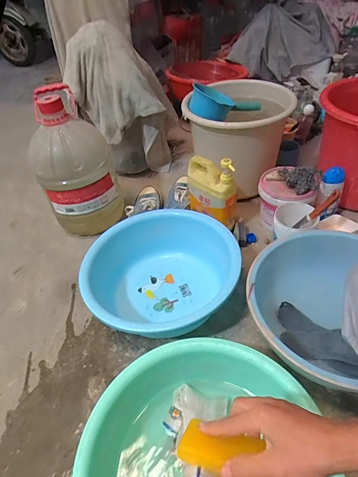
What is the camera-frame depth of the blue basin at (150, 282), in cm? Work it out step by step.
Edge pixels: (78, 273), (241, 273)
True size across the view ~ 39.3 cm
Size in pixels = 241 - 78 = 163 px
Focal length ~ 320 px
Depth = focal length * true size / size in pixels = 320 * 39.3 / 163 = 77.2 cm
